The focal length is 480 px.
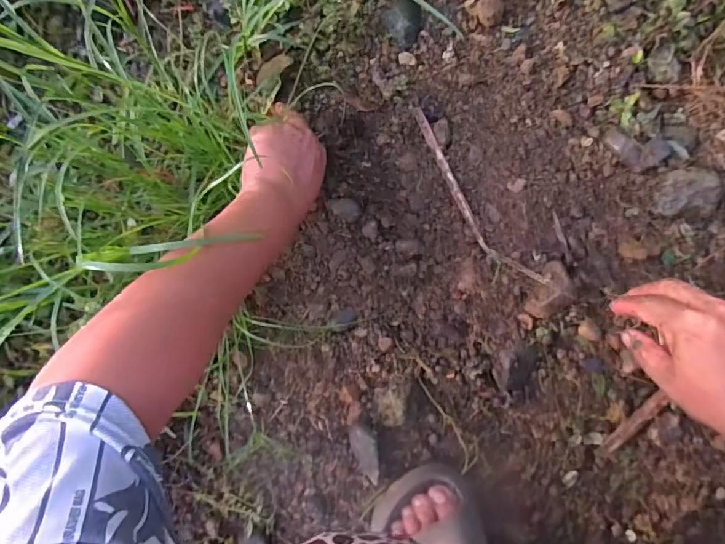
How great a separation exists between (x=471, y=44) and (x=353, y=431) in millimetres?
428

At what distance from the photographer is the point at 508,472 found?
0.490 meters

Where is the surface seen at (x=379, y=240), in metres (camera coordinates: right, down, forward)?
(0.018, -0.034, 0.522)

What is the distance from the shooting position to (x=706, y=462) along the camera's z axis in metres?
0.464

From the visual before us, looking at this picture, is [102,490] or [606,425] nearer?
[102,490]

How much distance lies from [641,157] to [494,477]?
35.3 centimetres

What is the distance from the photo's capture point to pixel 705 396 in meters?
0.304

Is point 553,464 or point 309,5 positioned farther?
point 309,5

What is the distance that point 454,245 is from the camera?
50.4 centimetres

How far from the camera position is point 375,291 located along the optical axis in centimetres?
50.9

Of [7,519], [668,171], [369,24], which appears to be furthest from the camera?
[369,24]

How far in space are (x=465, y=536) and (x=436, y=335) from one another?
201 mm

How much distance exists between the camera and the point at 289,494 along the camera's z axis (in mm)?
527

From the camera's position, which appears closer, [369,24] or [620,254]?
[620,254]

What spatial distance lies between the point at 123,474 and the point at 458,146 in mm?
412

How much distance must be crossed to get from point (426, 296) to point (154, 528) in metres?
0.330

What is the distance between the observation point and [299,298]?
522mm

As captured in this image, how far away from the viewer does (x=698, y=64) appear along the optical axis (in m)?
0.479

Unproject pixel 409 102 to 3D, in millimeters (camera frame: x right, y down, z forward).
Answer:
(50, -180, 505)

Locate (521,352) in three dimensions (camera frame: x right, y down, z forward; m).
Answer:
(0.159, 0.081, 0.476)

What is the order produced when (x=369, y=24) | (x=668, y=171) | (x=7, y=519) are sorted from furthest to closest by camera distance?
(x=369, y=24) > (x=668, y=171) > (x=7, y=519)

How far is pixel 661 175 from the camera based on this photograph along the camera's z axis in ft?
1.540

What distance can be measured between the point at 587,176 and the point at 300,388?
374mm
